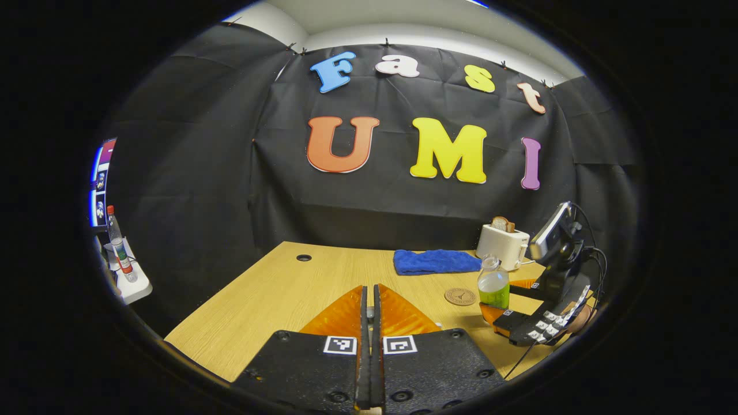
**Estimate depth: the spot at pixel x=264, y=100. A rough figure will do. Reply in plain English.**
The distance between the lens and the spot at pixel x=264, y=100 is 651 mm.

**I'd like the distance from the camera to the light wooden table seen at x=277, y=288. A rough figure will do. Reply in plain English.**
The range from the camera to the light wooden table seen at x=277, y=288 is 370 mm.

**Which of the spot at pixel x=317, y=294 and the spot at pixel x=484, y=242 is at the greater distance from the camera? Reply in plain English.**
In this photo, of the spot at pixel x=317, y=294 and the spot at pixel x=484, y=242, the more distant one is the spot at pixel x=484, y=242.

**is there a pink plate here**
No.

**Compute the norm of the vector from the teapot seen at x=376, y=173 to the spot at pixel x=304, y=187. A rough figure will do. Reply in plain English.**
The camera can't see the teapot from here.

